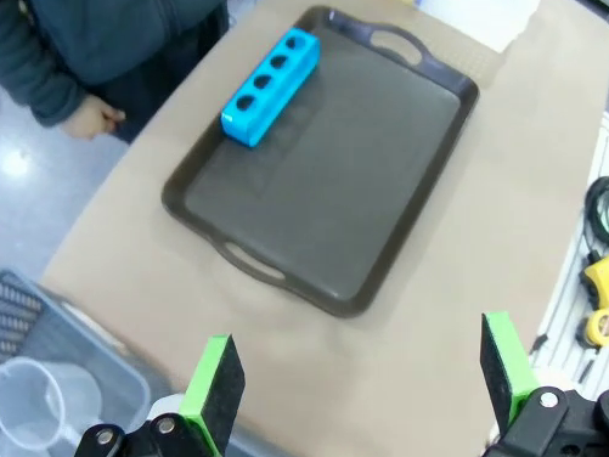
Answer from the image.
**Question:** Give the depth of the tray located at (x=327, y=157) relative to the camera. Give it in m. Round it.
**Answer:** The tray located at (x=327, y=157) lies at roughly 0.57 metres from the camera.

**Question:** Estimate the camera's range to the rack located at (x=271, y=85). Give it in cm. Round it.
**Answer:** Measured from the camera, the rack located at (x=271, y=85) is 53 centimetres away.

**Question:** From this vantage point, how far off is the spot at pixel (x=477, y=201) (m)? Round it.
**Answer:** The distance from the camera to the spot at pixel (x=477, y=201) is 0.56 metres.

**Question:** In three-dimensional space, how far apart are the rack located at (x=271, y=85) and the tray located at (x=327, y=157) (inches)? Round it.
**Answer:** The straight-line distance between the rack located at (x=271, y=85) and the tray located at (x=327, y=157) is 5 inches.

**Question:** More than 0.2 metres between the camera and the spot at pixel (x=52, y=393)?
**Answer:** Yes.

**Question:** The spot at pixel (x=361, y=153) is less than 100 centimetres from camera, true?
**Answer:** Yes.

